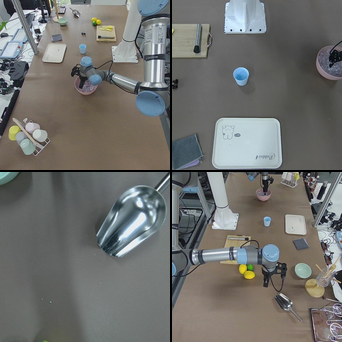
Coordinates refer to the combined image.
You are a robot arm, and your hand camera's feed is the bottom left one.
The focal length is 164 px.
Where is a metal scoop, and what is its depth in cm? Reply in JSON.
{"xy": [131, 221], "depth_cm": 33.2}
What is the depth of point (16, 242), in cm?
36.9
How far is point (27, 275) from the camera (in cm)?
36.8
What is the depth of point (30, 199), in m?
0.37
